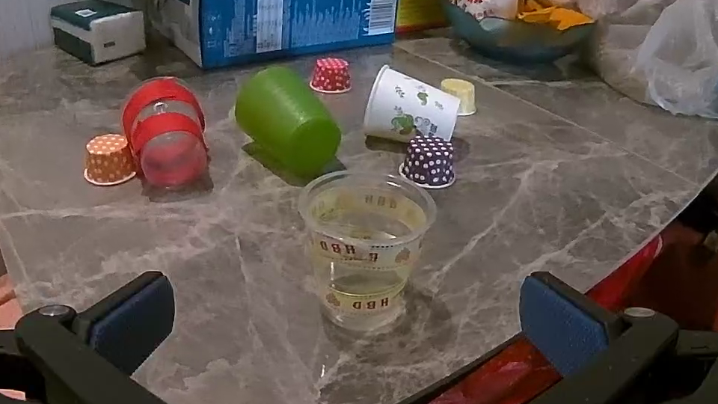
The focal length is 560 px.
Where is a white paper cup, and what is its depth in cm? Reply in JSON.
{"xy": [402, 103], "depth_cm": 49.6}
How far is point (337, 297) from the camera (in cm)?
30.6
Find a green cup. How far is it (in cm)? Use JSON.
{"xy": [280, 114], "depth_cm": 45.2}
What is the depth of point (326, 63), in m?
0.64
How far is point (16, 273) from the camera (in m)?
0.33
